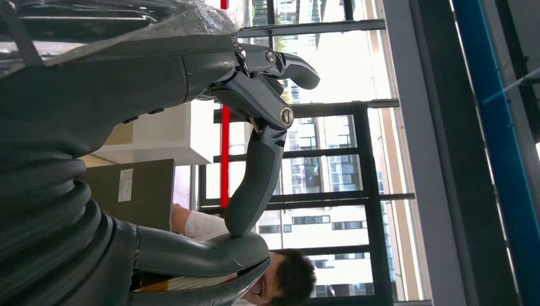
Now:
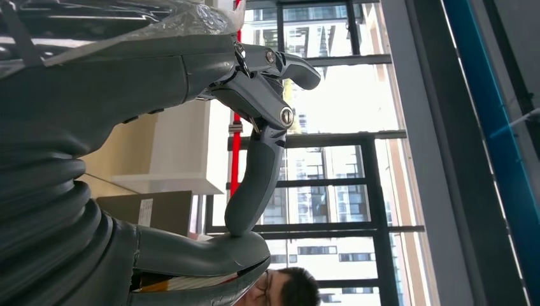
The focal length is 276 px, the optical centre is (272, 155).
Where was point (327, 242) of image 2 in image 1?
[321, 212]
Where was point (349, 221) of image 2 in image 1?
[342, 190]
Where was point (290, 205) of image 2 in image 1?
[283, 177]
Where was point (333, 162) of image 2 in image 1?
[326, 133]
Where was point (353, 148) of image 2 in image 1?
[345, 118]
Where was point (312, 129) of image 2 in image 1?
[304, 99]
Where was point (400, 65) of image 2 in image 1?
[394, 33]
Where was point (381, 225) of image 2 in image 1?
[373, 194]
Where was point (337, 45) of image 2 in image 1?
[329, 12]
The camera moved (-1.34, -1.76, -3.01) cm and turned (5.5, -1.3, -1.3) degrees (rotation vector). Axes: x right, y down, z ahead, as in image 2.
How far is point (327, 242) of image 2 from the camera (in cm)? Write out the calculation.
Same point in image 1: (321, 212)
Lens distortion: small
Without the rotation = (321, 212) rotated by (-5.5, 1.3, 1.3) degrees = (327, 242)
Parallax in x = 327 - 327 = 0 px, too small to triangulate
Estimated depth ≈ 296.4 cm
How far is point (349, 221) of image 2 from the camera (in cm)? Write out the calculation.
Same point in image 1: (342, 190)
Lens distortion: small
Without the rotation = (342, 190) rotated by (-5.5, 1.3, 1.3) degrees = (349, 219)
Parallax in y = 219 - 221 = -2 px, too small to triangulate
Estimated depth ≈ 298.5 cm
